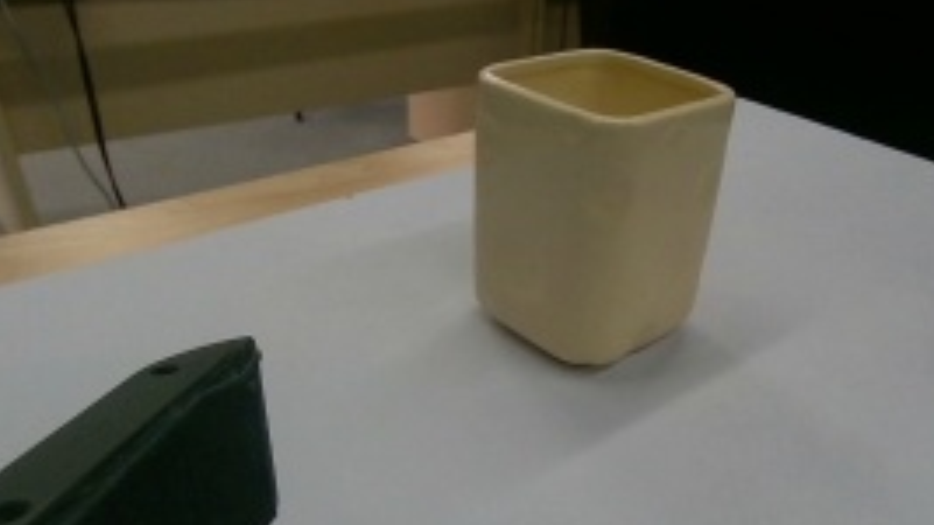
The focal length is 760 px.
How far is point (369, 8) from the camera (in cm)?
164.7
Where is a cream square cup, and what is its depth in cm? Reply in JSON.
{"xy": [599, 124], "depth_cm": 26.4}
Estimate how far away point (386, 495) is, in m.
0.264
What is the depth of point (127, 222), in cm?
45.4
